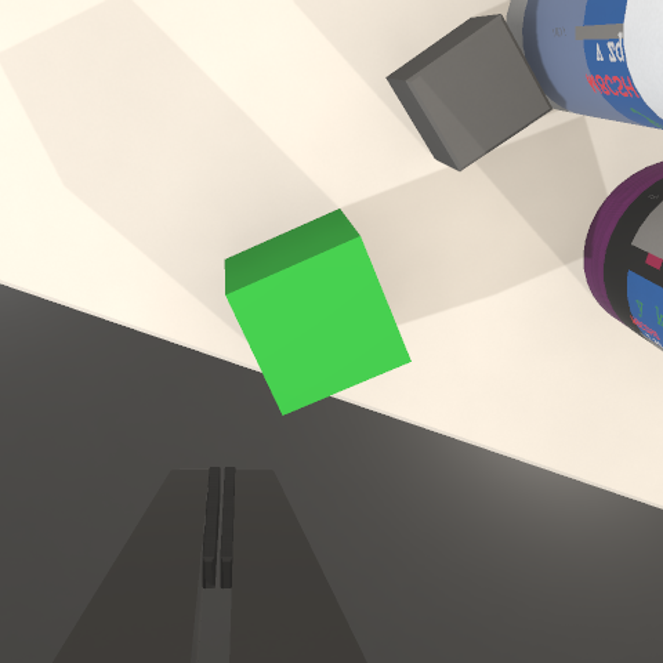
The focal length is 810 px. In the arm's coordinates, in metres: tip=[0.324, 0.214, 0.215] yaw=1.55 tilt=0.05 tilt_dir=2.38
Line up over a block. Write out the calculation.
Block: pixel (314, 311)
Where the gripper would land: (221, 290)
Gap right in the picture ~ 0.026 m
Gap up in the picture ~ 0.006 m (measured in the arm's xy plane; from this camera angle, the point appears below the landing spot)
Picture right, in the arm's axes = (cos(yaw), sin(yaw)) = (cos(1.55), sin(1.55)) = (0.021, 1.000)
Picture up, in the arm's axes = (-sin(yaw), cos(yaw)) = (-1.000, 0.021)
Move = gap right * picture right + gap up * picture up = 0.026 * (0.021, 1.000) + 0.006 * (-1.000, 0.021) = (-0.005, 0.026) m
Goal = tip + move = (0.324, 0.214) + (-0.005, 0.026) = (0.319, 0.240) m
Length of the move = sqrt((-0.005)**2 + 0.026**2) = 0.026 m
Lined up to begin with (within 0.02 m)? 0.026 >= 0.02, so no
